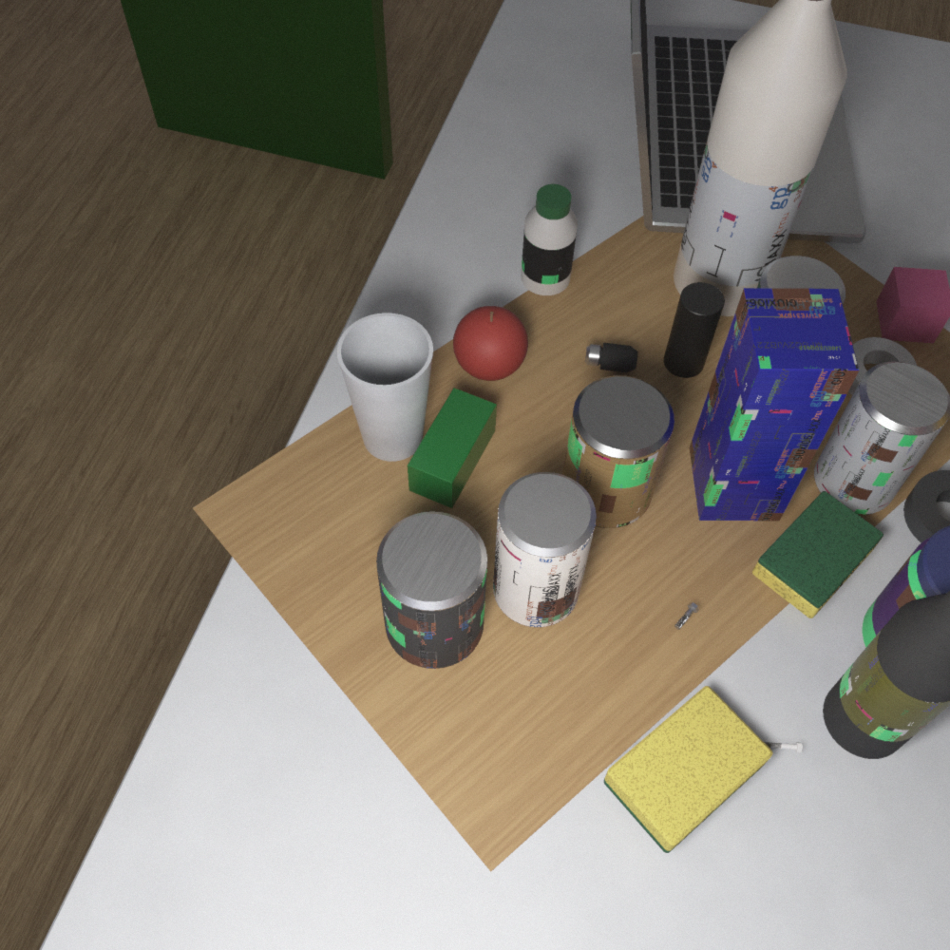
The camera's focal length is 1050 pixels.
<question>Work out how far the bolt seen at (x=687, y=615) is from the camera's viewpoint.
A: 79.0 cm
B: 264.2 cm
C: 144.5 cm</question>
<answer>A</answer>
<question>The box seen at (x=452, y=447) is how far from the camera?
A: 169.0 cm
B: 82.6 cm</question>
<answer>B</answer>
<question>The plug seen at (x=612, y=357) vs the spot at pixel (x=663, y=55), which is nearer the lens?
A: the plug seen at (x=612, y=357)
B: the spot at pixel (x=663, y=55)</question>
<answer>A</answer>
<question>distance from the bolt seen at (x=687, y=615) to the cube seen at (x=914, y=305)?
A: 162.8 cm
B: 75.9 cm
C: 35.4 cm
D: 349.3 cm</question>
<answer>C</answer>
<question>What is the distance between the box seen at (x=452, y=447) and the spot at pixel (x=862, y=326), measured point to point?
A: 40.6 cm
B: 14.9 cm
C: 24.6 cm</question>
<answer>A</answer>
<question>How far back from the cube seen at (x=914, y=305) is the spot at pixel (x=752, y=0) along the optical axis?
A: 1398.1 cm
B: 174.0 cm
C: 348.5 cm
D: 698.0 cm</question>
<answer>B</answer>
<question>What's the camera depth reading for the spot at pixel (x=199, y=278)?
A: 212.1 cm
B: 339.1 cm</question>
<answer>A</answer>
